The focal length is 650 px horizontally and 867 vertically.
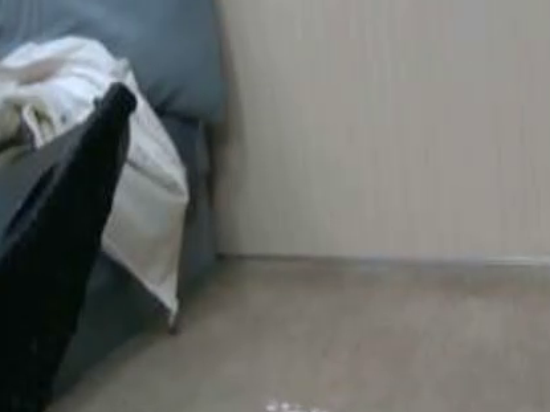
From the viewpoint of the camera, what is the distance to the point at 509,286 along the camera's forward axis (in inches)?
43.27

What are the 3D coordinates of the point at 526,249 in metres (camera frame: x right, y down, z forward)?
(0.458, 0.061, 1.139)

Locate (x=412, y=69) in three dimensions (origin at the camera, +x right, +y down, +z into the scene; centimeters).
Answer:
(25.5, -18.9, 116.5)

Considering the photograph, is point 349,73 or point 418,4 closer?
point 418,4

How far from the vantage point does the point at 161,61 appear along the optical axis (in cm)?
127.5

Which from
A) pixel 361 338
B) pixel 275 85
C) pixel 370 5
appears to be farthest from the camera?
pixel 275 85

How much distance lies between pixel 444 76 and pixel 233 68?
44.9 centimetres

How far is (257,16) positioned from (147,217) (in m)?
0.38

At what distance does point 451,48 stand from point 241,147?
48.6cm

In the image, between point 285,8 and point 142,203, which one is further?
point 285,8

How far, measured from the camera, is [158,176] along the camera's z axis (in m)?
1.17

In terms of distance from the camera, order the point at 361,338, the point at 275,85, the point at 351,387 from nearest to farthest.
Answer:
1. the point at 351,387
2. the point at 361,338
3. the point at 275,85

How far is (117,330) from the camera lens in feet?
3.97

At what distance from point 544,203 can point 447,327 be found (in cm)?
25.5

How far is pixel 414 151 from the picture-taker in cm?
120.4

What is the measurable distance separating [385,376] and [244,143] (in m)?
0.56

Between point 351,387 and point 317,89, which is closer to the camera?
point 351,387

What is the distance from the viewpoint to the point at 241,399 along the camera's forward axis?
1012 mm

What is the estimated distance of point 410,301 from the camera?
114.4 cm

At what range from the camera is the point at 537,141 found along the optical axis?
1.08 m

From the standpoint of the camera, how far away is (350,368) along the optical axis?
39.84 inches

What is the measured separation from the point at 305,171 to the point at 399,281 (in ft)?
0.87

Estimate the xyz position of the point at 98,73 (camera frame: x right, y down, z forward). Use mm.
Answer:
(-319, -185, 1233)
